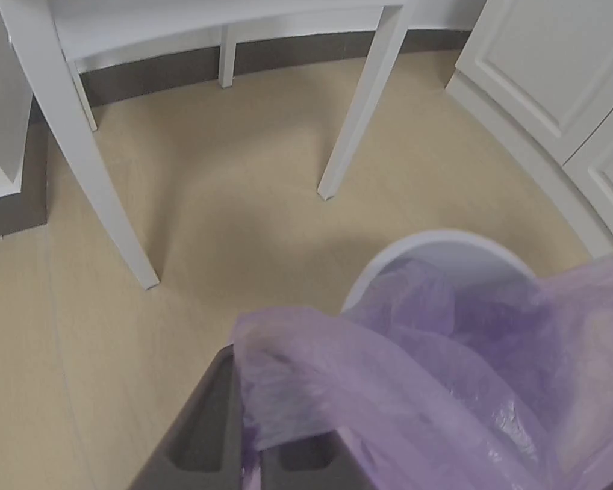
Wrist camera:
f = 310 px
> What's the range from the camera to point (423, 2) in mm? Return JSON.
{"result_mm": 773}
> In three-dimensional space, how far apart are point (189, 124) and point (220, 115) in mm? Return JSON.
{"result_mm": 73}
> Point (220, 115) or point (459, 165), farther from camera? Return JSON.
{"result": "point (459, 165)"}
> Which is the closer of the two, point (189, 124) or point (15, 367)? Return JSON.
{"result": "point (15, 367)"}
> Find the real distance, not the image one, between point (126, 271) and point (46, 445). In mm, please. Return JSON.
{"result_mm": 268}
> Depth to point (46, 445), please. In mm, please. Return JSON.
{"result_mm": 280}
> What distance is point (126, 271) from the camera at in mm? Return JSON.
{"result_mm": 413}
